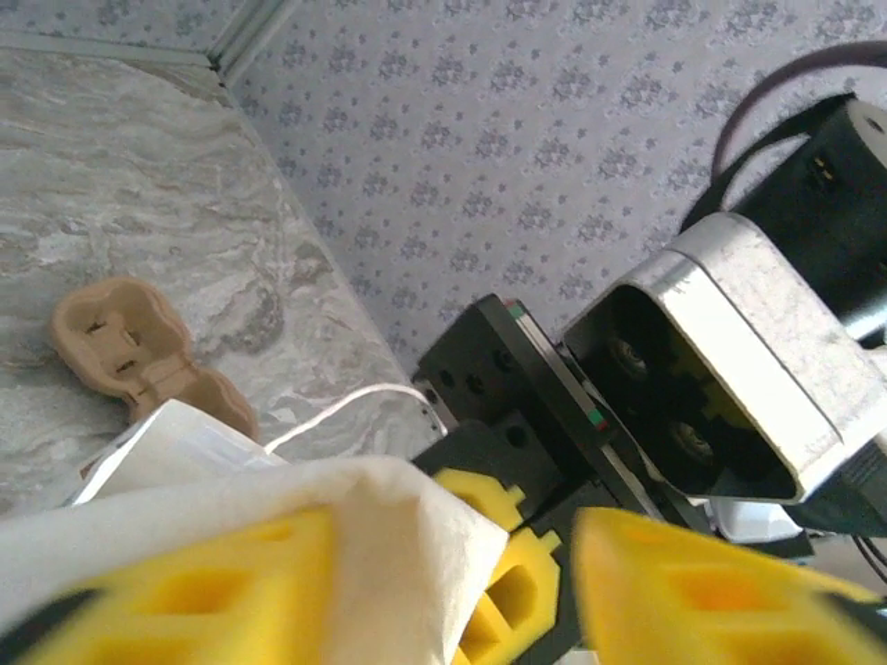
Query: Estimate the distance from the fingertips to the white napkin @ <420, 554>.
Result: 0.8 cm
